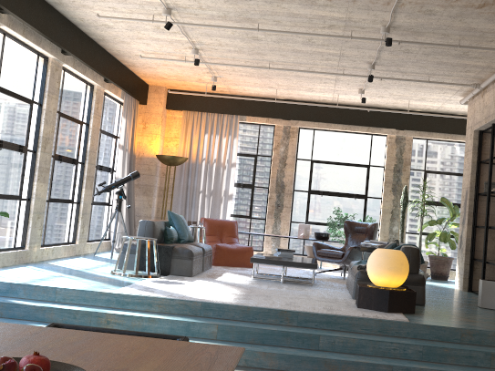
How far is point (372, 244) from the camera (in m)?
11.91
